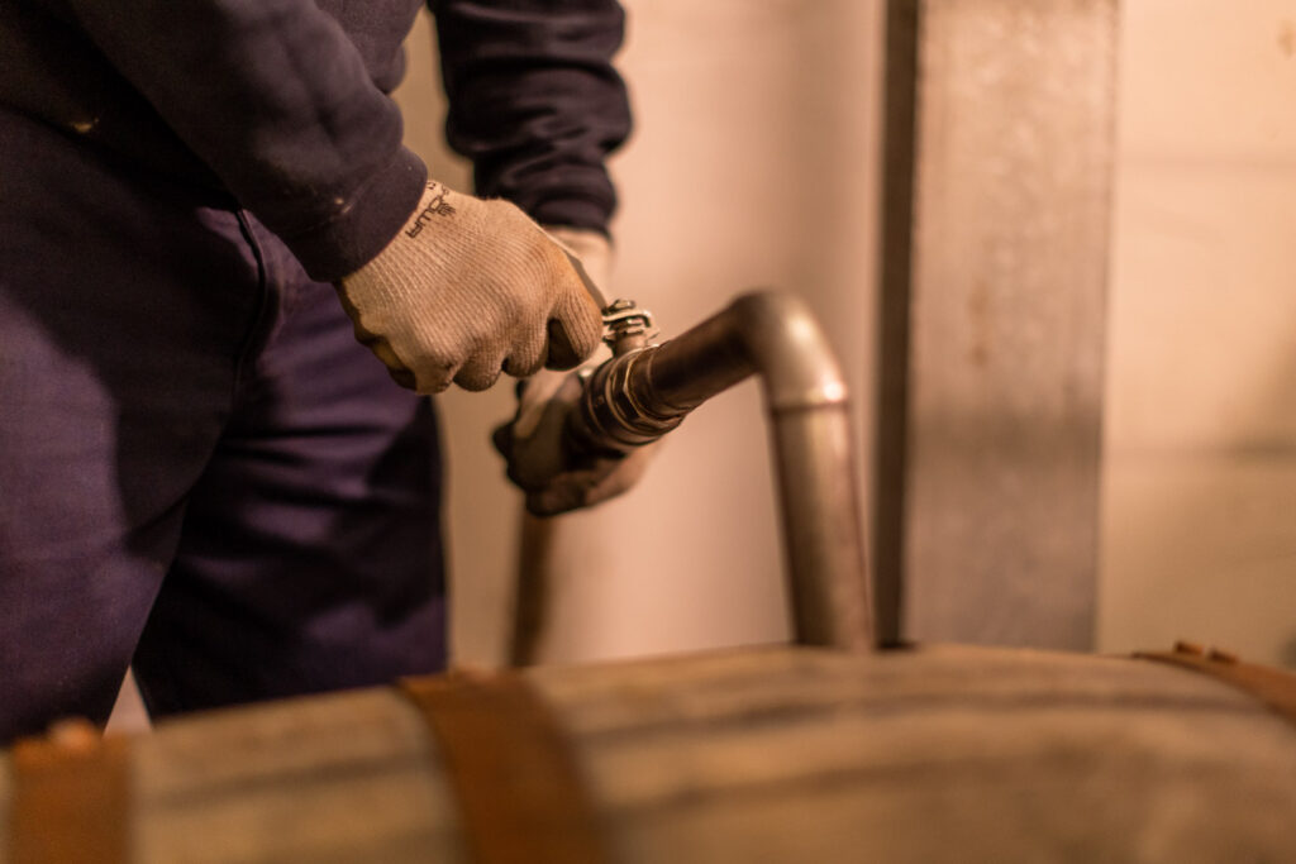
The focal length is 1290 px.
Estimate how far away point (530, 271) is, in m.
0.81
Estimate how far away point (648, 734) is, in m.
0.53
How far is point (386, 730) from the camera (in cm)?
53.6
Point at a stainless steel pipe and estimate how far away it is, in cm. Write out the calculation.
Location: (796, 442)
Opposite edges: (680, 335), (871, 647)
Size in the image = √((871 − 680)² + (647 − 335)²) = 366 px
Actual size ≈ 17.4 cm
Depth = focal length × actual size / size in the image = 1290 × 17.4 / 366 = 61.3 cm
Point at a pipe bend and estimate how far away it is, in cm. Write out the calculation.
Location: (789, 352)
Opposite edges: (749, 294), (824, 404)
Size in the image = √((824 − 749)² + (404 − 294)²) = 133 px
Actual size ≈ 6.4 cm
Depth = focal length × actual size / size in the image = 1290 × 6.4 / 133 = 62.1 cm
